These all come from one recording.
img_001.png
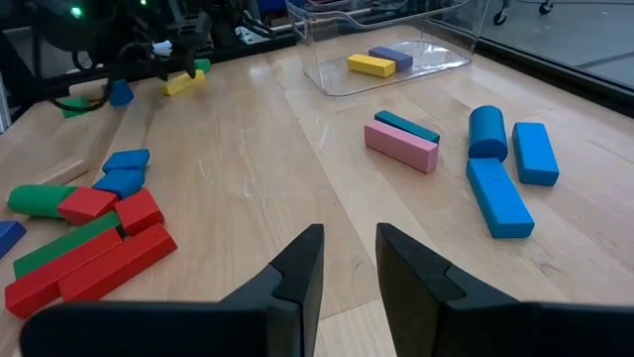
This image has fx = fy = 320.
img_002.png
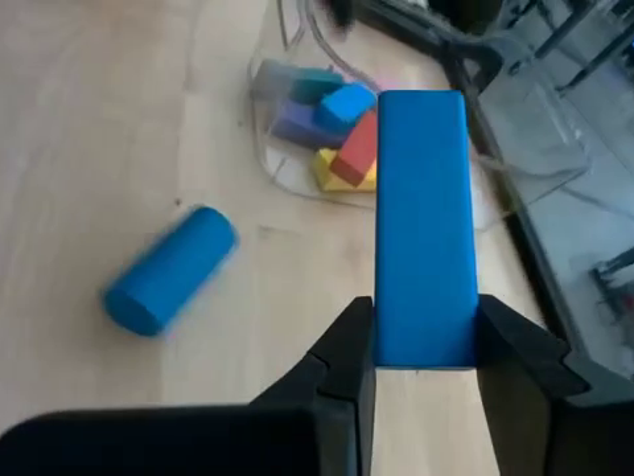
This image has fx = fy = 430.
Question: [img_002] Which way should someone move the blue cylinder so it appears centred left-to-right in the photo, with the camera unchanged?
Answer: right

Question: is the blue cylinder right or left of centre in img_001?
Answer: right

